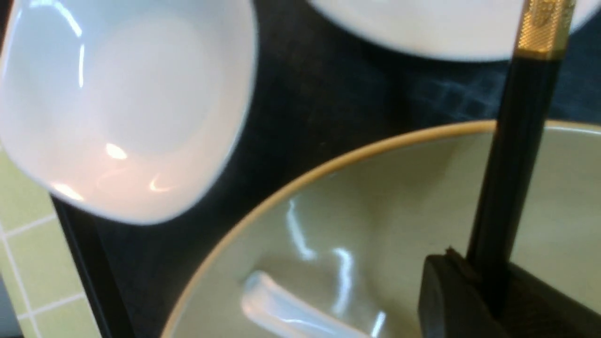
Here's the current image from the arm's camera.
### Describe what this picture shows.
A dark gripper is beside a slim black stick with a gold band, above a large beige dish with a brown rim holding a white utensil, with white dishes on a dark surface behind and pale green tiles at the left.

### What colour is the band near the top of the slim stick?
Gold

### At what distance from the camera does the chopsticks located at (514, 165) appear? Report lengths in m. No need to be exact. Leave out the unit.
0.09

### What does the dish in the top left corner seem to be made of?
It seems to be made of glazed ceramic.

